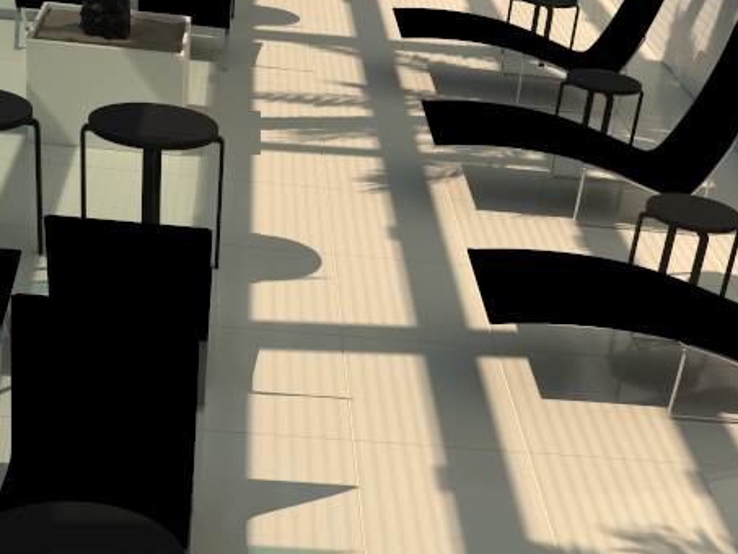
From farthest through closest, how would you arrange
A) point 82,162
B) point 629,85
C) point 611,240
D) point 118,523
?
point 629,85 → point 611,240 → point 82,162 → point 118,523

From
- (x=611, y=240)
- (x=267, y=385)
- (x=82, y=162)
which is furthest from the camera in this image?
(x=611, y=240)

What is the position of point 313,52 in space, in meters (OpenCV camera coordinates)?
(-0.46, -1.81, 12.78)

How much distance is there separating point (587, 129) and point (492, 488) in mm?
4470

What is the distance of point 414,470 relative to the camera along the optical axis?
6.37 meters

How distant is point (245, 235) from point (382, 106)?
10.1ft

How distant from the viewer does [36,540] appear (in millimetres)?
4154

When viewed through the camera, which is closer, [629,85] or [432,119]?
[432,119]

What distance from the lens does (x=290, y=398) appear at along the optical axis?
6.88m

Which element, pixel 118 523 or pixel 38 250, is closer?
pixel 118 523

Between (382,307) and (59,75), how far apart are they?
9.85 feet

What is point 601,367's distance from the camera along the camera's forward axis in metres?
7.62

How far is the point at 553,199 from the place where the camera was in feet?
32.9

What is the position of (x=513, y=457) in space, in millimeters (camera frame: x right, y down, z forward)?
(672, 815, 6588)

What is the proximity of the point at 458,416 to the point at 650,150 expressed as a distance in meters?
4.10

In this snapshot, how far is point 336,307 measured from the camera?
7.95 meters

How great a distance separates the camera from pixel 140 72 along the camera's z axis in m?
9.73

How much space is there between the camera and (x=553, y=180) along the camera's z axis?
10409 millimetres

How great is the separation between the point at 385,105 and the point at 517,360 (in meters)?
4.44

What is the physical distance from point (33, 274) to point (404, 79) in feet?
17.0

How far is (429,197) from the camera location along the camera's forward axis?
976cm

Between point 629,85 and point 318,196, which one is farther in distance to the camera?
point 629,85

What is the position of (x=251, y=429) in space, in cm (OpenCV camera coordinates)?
(-54, 68, 656)
